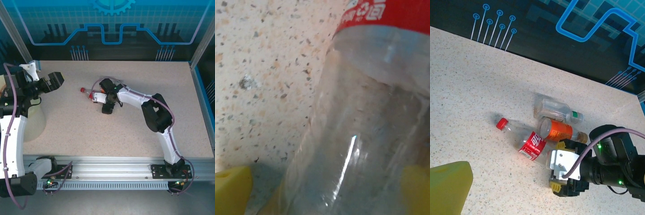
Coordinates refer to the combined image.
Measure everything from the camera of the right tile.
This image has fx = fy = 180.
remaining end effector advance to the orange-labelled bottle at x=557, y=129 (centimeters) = 33.4
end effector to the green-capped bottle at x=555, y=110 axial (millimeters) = 395
